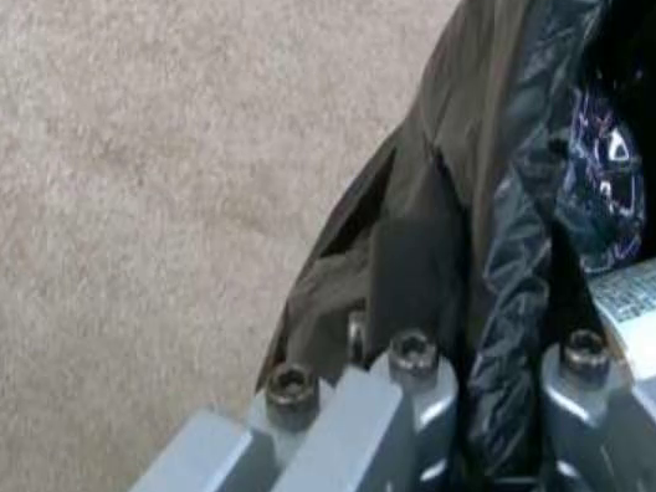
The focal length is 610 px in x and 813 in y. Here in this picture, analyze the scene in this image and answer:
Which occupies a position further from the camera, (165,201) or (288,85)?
(288,85)

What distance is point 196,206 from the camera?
0.525 m

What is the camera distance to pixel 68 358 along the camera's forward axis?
1.486ft

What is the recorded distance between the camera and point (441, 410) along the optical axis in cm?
9.1

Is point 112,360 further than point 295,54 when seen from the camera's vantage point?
No

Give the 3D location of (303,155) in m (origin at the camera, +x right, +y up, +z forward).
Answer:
(-0.021, 0.065, 0.582)

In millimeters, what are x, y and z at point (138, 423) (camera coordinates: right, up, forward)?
(-132, -93, 453)

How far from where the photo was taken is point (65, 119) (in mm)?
512

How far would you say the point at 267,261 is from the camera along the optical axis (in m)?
0.531

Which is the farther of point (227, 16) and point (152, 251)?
point (227, 16)

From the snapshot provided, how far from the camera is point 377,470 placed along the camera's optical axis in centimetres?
7.8

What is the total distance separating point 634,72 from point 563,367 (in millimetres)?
112

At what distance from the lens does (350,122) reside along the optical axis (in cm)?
61.6

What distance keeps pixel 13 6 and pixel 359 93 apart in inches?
12.32

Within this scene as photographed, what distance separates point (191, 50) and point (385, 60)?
0.688 ft

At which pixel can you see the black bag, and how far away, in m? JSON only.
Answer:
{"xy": [517, 281], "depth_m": 0.097}

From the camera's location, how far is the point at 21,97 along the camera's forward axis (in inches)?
19.93

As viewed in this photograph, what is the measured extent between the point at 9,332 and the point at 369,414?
1.399 ft
